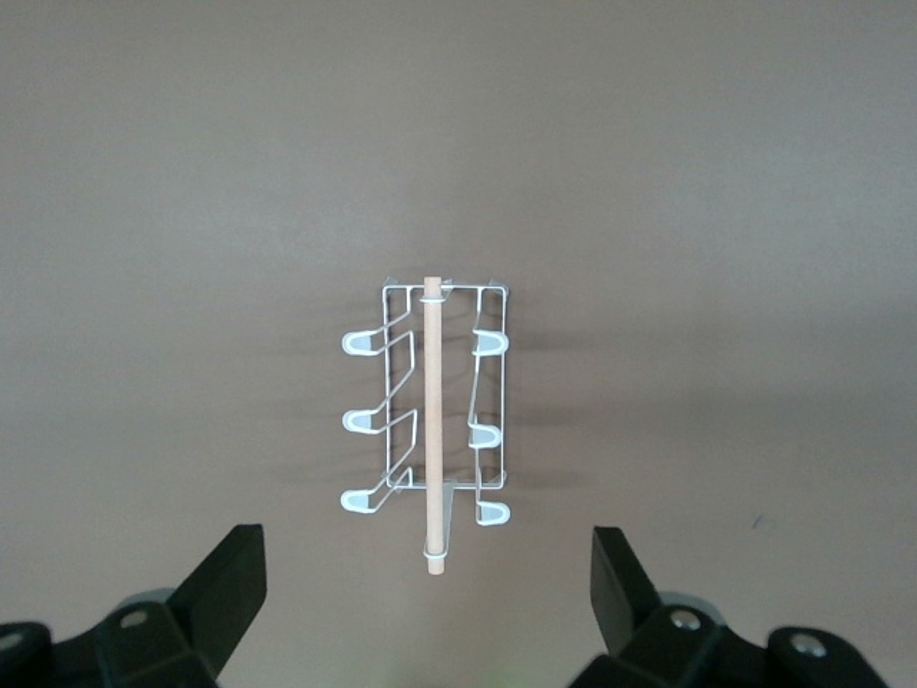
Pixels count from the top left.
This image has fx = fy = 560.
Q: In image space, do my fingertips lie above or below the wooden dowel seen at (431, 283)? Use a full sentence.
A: In the frame, the fingertips are below the wooden dowel seen at (431, 283).
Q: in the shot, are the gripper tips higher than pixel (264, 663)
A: Yes.
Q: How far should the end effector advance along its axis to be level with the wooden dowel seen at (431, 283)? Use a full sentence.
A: Along the gripper's pointing direction, the wooden dowel seen at (431, 283) lies ahead of the fingertips by 0.28 m.
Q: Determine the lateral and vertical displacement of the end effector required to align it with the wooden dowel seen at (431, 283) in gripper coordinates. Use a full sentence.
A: To center the wooden dowel seen at (431, 283) on the tool axis, the gripper moves 0.01 m to the left and 0.09 m up.
